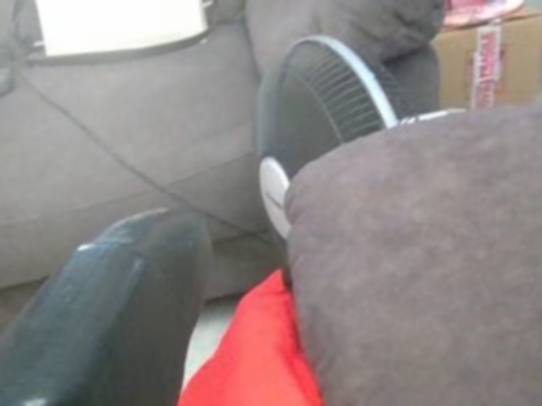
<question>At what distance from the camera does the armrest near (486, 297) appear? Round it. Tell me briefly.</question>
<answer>Looks like 14 in.</answer>
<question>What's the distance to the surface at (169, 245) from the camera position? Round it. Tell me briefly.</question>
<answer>Close to 3 in.</answer>
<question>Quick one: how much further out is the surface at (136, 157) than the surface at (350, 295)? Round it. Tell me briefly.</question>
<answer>I'd say 21 in.</answer>
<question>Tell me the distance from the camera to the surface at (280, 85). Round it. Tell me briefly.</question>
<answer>Approximately 30 in.</answer>
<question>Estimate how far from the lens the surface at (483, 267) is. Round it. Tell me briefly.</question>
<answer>15 in, roughly.</answer>
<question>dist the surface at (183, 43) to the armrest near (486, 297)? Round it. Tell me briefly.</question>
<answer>approx 35 in</answer>
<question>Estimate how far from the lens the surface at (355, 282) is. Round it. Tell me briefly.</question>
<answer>Maybe 15 in.</answer>
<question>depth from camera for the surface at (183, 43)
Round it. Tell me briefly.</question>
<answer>Looks like 45 in.</answer>
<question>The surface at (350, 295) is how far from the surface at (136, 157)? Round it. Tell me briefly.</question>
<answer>Looks like 24 in.</answer>
